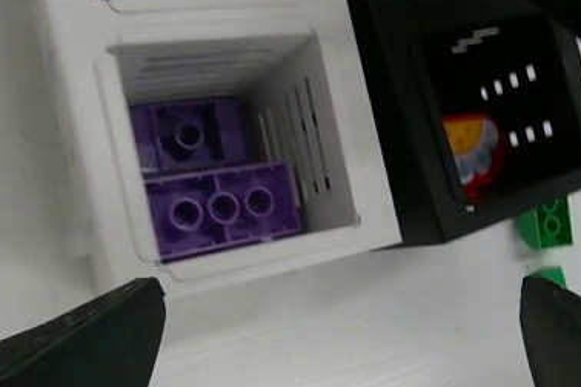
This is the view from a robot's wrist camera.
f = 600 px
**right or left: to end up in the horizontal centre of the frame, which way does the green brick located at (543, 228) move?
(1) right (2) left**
(2)

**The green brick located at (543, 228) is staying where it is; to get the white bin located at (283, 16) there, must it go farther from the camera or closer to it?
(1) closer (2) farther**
(2)

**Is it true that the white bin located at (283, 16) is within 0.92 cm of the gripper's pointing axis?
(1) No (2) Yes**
(1)

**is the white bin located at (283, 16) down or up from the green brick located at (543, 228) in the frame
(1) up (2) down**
(1)

